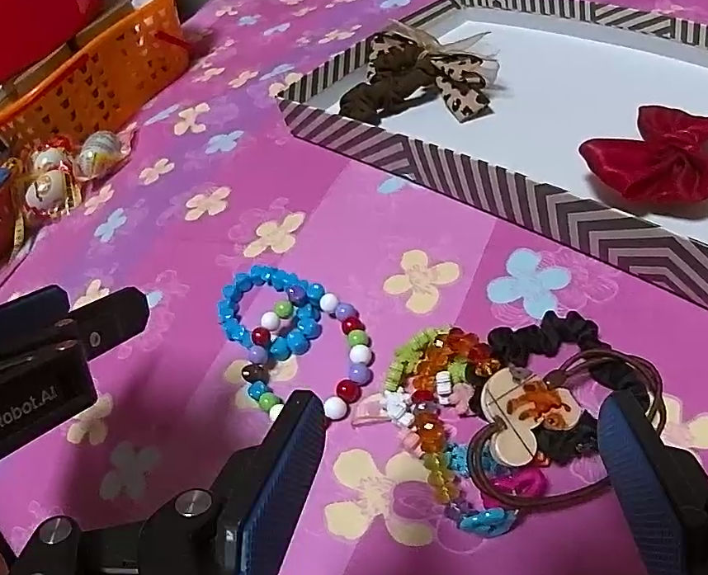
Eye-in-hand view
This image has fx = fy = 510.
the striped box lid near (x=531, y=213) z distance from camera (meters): 0.23
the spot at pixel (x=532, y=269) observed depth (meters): 0.23
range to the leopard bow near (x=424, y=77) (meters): 0.34
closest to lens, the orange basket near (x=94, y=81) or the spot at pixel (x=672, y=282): spot at pixel (x=672, y=282)
